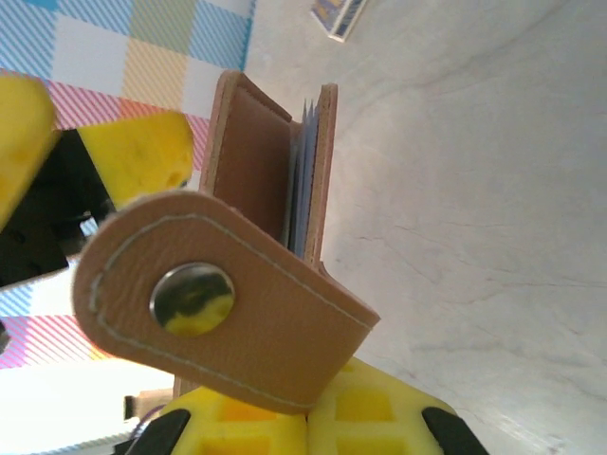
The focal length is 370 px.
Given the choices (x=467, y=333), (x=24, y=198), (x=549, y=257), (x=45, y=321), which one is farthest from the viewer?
(x=45, y=321)

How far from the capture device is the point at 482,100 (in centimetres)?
23.0

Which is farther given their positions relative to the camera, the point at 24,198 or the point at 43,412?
the point at 43,412

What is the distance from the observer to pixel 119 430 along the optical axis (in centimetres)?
67.0

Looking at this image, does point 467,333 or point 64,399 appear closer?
point 467,333

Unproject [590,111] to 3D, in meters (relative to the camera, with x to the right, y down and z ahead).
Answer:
(0.143, -0.058, 0.181)

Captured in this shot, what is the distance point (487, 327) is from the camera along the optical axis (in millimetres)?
215

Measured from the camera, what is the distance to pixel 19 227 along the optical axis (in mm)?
160

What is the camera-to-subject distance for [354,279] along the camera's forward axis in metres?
0.318

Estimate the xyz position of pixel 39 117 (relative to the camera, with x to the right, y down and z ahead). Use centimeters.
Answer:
(-7.0, -3.0, 10.0)

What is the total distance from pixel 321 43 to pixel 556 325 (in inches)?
13.36

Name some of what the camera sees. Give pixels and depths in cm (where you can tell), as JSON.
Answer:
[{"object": "small printed box", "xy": [339, 14], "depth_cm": 33.8}, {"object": "card holder", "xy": [256, 142]}]

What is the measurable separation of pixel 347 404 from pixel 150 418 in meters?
0.657

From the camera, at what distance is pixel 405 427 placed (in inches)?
2.29

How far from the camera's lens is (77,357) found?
1.986 feet

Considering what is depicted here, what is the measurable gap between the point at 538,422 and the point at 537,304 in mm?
59

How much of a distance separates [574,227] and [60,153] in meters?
0.259

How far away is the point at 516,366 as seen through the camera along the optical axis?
0.656 feet
